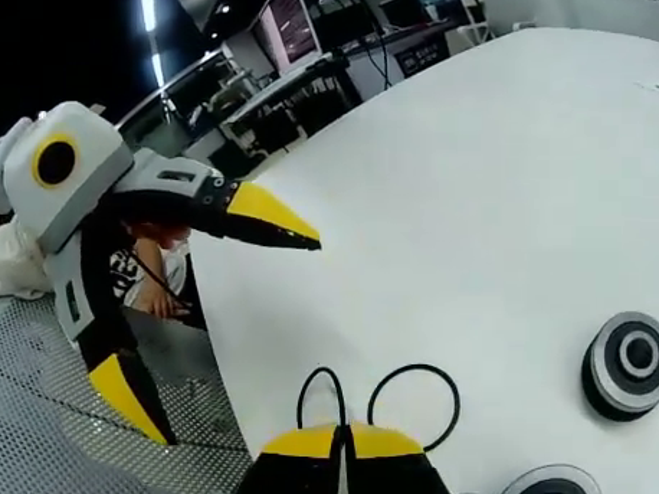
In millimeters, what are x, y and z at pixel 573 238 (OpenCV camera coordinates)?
(140, -10, 135)

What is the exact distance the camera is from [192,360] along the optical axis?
213 millimetres

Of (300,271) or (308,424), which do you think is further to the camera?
(300,271)

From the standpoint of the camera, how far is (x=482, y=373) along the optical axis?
115mm

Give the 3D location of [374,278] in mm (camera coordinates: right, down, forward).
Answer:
(29, 20, 194)

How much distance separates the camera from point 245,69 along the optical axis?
358.7cm

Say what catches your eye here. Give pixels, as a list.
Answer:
- metal wheels (629, 363)

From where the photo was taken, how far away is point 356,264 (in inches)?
8.44

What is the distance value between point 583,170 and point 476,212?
0.10m

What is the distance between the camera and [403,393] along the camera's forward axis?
127 millimetres

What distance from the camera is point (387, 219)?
9.20 inches

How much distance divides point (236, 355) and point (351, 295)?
96mm

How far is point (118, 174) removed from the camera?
5.80 inches

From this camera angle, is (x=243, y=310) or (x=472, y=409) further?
(x=243, y=310)

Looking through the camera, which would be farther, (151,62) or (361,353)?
(151,62)

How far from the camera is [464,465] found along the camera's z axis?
8.9 cm

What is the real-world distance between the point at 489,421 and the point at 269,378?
13.0 cm

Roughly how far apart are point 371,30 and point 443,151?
8.851 feet
